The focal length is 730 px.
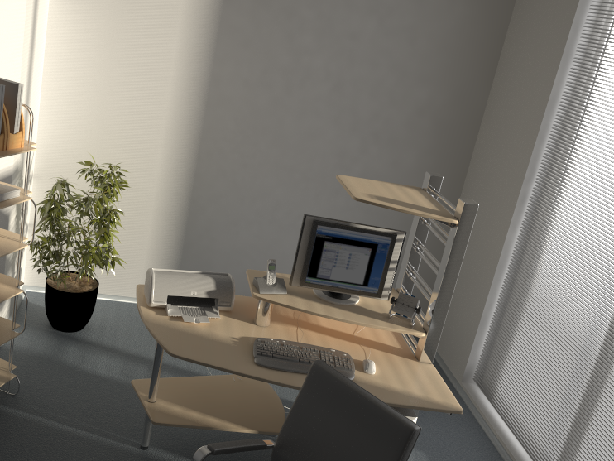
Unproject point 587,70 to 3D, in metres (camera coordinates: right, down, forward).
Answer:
(1.64, -0.93, 4.35)

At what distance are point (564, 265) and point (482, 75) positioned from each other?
1620mm

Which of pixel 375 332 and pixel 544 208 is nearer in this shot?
pixel 375 332

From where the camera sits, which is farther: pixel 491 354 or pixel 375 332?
pixel 491 354

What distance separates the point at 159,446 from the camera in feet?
12.3

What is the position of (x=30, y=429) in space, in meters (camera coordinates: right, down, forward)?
(-1.40, 1.00, 3.65)

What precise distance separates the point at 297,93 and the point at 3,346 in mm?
2468

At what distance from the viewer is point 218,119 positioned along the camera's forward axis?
4.93 metres

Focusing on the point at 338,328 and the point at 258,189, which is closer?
the point at 338,328

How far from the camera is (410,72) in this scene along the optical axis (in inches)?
199

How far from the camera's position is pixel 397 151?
5.24 meters

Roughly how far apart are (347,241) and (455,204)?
2.06 m

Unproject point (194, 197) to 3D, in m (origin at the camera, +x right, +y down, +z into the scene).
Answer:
(-0.79, -0.23, 5.08)

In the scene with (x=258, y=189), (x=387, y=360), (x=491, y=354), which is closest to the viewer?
(x=387, y=360)

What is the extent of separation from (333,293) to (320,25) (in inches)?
77.9

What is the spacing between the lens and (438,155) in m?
5.30

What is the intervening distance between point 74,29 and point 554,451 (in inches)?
148

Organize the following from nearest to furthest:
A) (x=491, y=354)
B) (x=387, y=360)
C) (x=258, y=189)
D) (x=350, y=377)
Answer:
1. (x=350, y=377)
2. (x=387, y=360)
3. (x=491, y=354)
4. (x=258, y=189)

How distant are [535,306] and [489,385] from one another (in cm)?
69

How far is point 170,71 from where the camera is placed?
15.6 ft

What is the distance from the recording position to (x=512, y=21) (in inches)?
198

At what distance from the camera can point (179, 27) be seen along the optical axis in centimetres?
468

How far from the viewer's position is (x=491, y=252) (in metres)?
4.86
